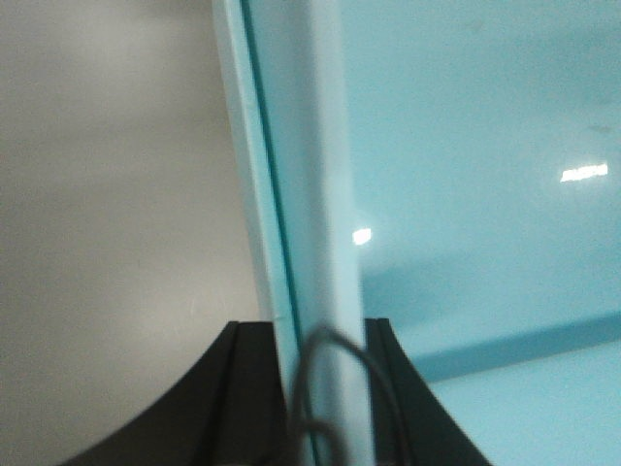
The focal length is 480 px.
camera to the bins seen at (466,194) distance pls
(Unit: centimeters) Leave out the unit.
19.7
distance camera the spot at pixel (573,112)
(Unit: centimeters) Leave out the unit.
20.3
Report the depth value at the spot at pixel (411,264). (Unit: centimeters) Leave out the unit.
20.0
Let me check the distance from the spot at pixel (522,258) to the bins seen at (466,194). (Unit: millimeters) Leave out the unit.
38
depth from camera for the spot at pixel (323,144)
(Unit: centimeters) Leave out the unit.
6.8
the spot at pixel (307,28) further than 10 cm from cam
Nope
